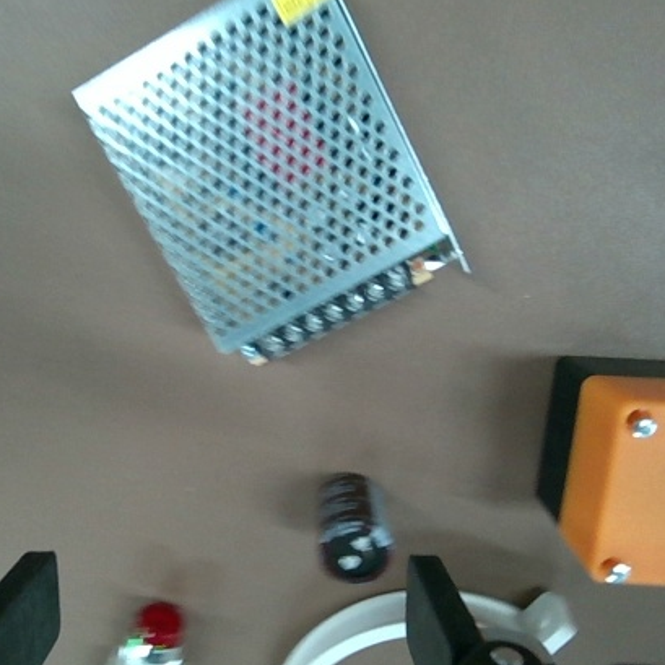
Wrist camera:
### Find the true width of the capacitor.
about 28 millimeters

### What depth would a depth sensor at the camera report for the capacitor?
about 253 millimeters

